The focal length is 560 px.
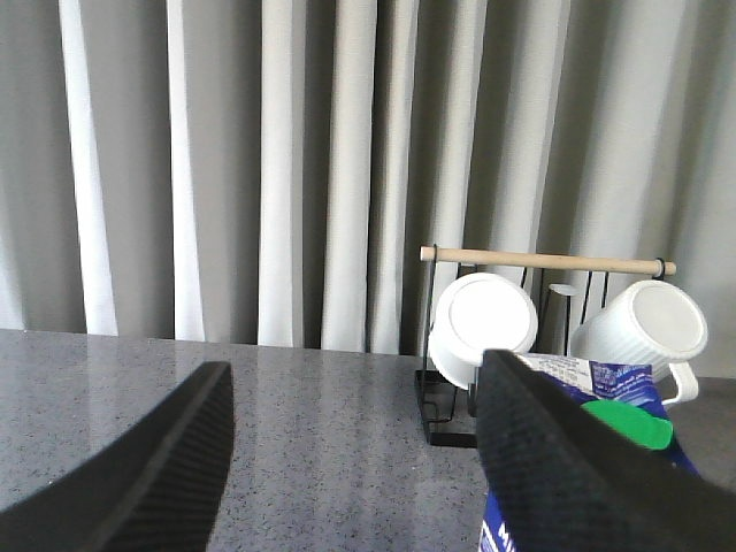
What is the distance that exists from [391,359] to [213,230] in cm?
27.6

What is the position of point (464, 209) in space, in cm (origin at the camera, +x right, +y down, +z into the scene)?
(11.3, -4.8, 66.8)

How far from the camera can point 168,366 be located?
671mm

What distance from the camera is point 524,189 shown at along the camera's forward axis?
2.171 feet

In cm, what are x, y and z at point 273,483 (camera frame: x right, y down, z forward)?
(-8.0, 19.6, 47.6)

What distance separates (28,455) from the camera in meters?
0.495

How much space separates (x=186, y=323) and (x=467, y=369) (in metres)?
0.401

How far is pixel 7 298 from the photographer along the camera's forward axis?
0.737 metres

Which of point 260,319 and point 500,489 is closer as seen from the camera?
point 500,489

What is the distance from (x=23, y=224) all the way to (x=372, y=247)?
1.452 ft

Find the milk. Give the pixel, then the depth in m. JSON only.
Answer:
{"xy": [621, 382], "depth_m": 0.255}

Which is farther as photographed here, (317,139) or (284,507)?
(317,139)

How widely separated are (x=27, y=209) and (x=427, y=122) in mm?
513

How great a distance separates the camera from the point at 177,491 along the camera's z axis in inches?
3.19

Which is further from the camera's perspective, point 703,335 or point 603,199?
point 603,199

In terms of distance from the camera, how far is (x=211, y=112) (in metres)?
0.661

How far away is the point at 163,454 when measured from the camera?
7.8 centimetres

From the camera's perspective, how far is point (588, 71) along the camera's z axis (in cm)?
65.0
